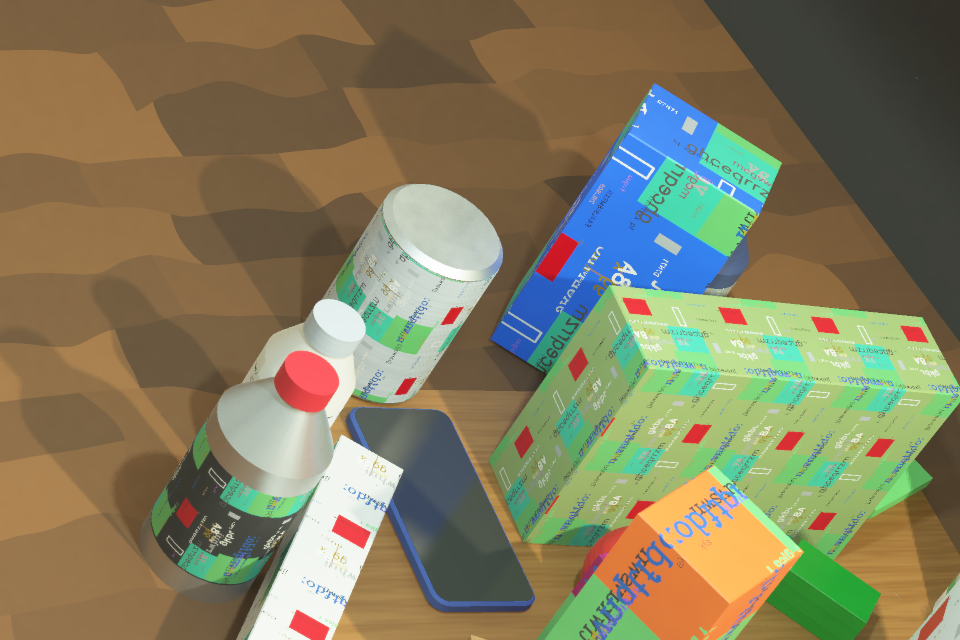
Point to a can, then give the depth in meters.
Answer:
(414, 286), 1.967 meters

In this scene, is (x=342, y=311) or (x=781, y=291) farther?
(x=781, y=291)

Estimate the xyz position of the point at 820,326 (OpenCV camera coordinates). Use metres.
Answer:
(0.191, 0.004, 2.019)

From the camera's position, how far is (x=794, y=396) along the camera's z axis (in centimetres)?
198.3

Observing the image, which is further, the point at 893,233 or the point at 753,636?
the point at 893,233

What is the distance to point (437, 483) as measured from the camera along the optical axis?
6.538ft

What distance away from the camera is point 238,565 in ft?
6.043

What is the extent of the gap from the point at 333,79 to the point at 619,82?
23.6 centimetres

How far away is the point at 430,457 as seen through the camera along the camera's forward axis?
200.6cm

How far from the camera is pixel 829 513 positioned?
208.5 cm

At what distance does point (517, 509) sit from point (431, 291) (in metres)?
0.137

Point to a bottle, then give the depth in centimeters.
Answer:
(242, 482), 180.3 centimeters

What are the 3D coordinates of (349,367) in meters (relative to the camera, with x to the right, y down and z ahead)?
(-0.068, 0.025, 1.885)

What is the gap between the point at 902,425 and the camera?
2.040 metres

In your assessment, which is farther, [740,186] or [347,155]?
[347,155]

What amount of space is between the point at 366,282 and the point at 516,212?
0.857ft

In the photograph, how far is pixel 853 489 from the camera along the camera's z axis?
6.804ft

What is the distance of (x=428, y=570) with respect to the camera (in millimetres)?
1939

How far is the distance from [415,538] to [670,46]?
1.972 feet
